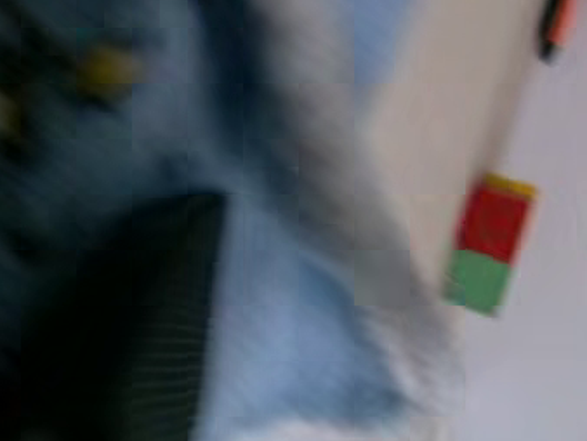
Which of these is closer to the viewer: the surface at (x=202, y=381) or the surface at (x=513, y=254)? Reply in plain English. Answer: The surface at (x=202, y=381) and the surface at (x=513, y=254) differ in depth, and the closer of them is the surface at (x=202, y=381).
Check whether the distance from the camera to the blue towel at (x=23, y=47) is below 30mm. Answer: Nope.
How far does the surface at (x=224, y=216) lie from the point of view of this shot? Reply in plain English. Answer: Seen from the camera, the surface at (x=224, y=216) lies at a depth of 88mm.
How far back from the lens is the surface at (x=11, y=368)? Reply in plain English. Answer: The distance from the camera to the surface at (x=11, y=368) is 64mm.
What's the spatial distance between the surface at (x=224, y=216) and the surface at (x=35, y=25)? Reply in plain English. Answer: As the crow flies, the surface at (x=224, y=216) to the surface at (x=35, y=25) is 33mm.
